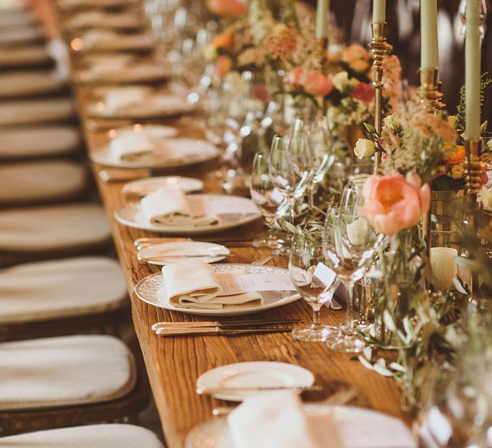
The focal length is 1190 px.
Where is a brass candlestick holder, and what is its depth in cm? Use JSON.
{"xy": [435, 104], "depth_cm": 178.6}
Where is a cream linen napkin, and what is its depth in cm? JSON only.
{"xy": [201, 288], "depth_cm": 184.0}
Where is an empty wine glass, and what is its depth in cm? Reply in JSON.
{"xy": [348, 256], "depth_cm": 171.4}
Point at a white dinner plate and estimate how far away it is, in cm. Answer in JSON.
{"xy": [270, 297], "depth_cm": 188.4}
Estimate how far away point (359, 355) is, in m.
1.707
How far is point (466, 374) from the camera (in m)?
1.377
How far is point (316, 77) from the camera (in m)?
2.416
